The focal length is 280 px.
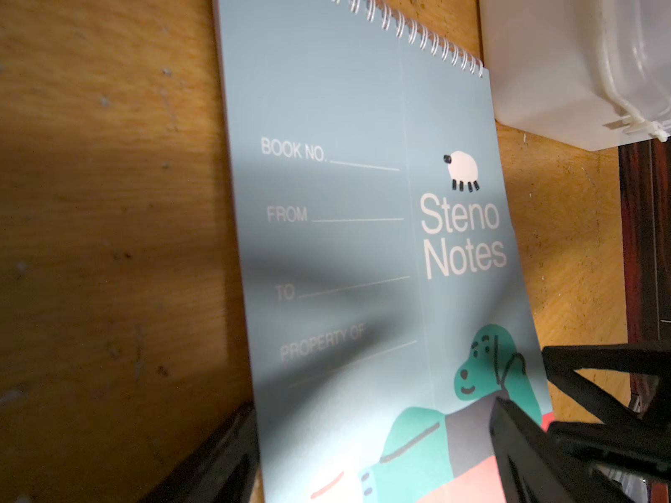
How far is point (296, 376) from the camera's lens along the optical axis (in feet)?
0.310

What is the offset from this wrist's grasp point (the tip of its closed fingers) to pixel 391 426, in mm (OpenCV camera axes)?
(11, 15, 16)

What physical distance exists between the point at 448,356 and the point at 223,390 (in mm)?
93

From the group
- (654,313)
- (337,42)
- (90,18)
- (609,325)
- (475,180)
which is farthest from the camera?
(654,313)

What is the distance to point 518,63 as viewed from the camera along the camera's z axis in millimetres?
157

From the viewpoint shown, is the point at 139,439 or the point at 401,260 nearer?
the point at 139,439

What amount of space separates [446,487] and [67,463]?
131 millimetres

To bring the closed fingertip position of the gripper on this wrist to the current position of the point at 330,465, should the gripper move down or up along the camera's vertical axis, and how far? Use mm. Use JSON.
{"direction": "down", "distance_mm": 19}

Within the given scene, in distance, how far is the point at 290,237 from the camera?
0.096 m

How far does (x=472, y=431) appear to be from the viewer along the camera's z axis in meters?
0.127

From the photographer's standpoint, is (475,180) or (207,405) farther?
(475,180)

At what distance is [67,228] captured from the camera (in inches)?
2.95

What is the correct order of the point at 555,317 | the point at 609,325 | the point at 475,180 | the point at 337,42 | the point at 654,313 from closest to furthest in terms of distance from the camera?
the point at 337,42, the point at 475,180, the point at 555,317, the point at 609,325, the point at 654,313

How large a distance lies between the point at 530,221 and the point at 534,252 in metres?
0.026

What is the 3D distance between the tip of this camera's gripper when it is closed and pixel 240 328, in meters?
0.050

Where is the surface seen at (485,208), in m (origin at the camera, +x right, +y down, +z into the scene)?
(0.085, -0.023, 0.151)

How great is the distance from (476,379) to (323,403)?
0.263 ft

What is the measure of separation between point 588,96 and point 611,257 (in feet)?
1.164

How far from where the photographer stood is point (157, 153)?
0.276ft

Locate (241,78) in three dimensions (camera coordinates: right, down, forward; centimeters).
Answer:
(-2.9, -5.1, 9.3)

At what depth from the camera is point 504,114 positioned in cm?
17.4

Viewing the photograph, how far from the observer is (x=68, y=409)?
75 millimetres

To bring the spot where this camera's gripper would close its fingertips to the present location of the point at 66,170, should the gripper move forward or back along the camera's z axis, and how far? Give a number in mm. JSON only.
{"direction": "back", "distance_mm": 19}

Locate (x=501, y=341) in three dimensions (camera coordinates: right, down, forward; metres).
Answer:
(0.091, 0.046, 0.144)

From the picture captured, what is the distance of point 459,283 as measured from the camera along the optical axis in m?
0.134

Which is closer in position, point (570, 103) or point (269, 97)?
point (269, 97)
